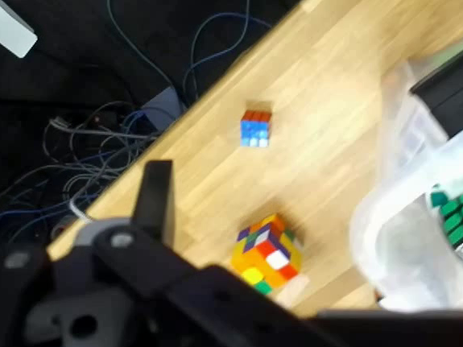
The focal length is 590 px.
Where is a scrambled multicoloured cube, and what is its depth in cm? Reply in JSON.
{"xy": [268, 255], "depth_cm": 63.9}
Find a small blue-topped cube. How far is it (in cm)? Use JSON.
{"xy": [257, 118], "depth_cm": 63.0}
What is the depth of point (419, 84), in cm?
38.5
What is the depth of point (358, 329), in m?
0.094
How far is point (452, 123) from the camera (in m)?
0.374
